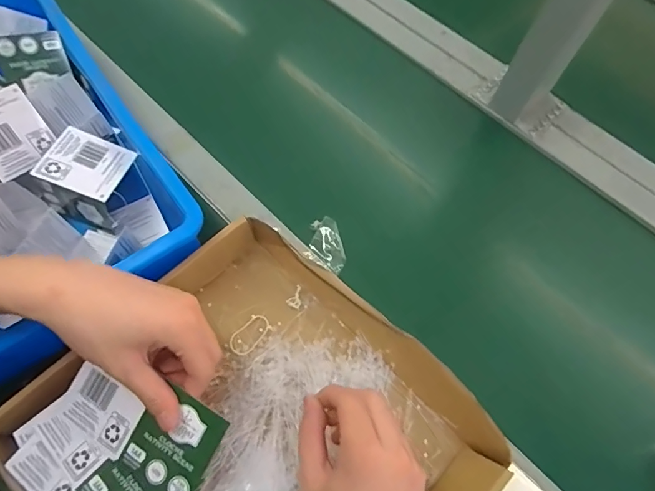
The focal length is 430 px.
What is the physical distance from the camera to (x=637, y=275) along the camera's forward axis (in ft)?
1.744

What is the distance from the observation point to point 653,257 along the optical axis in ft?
1.700

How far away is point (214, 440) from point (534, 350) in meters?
0.491

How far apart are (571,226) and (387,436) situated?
0.431m

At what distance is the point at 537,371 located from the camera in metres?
0.609

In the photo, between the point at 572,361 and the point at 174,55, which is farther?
the point at 174,55

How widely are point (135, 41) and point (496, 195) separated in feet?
5.903

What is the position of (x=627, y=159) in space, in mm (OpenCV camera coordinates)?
(363, -105, 516)

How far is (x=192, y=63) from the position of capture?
1966 millimetres

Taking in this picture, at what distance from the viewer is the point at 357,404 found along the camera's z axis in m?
0.290

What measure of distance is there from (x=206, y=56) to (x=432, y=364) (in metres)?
1.915

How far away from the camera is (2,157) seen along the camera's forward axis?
1.288 ft

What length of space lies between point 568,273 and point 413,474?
0.421 meters

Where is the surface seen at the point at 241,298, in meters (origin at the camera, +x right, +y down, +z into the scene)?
(-0.085, 0.052, 0.421)

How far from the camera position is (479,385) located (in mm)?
667

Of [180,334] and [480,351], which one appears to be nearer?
[180,334]

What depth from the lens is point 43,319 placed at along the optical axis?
27.3cm

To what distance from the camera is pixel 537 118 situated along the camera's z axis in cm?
53.1

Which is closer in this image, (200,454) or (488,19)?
(200,454)

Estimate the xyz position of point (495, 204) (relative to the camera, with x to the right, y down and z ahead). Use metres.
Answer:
(0.244, -0.059, 0.619)

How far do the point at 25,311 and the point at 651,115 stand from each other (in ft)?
2.660

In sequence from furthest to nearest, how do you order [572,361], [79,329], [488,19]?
[488,19], [572,361], [79,329]

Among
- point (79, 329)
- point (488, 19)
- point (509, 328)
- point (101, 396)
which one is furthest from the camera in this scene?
point (488, 19)
